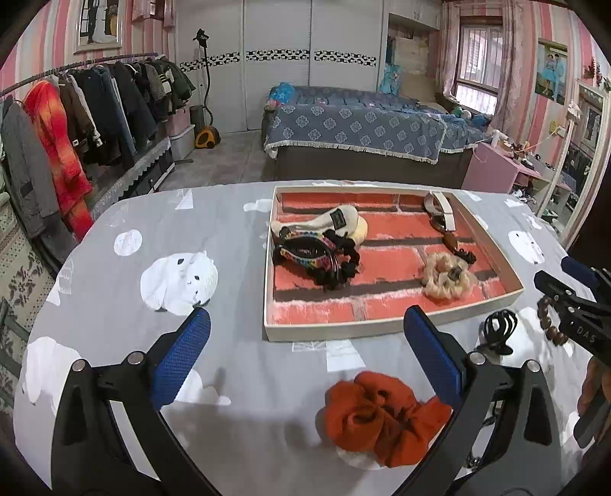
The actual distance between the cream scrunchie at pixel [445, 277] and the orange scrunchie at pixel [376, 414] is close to 19 cm.
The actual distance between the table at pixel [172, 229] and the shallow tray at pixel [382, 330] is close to 32 cm.
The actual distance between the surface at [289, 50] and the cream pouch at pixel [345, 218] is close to 335 cm.
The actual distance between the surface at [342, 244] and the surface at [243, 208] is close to 18 cm.
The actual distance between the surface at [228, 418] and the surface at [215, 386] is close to 3 cm.
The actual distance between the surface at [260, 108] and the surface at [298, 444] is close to 354 cm.
